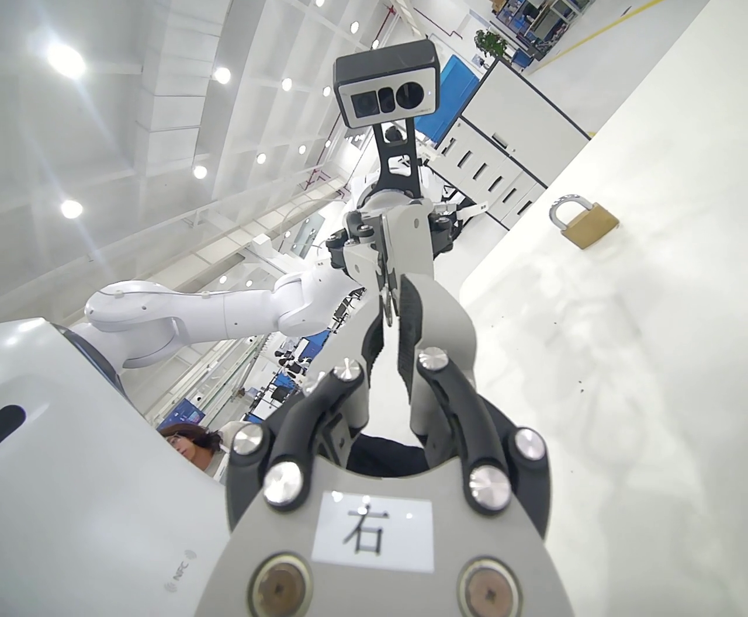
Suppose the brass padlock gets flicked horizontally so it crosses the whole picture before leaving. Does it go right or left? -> Left
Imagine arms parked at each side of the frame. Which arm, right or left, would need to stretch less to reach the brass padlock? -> Right
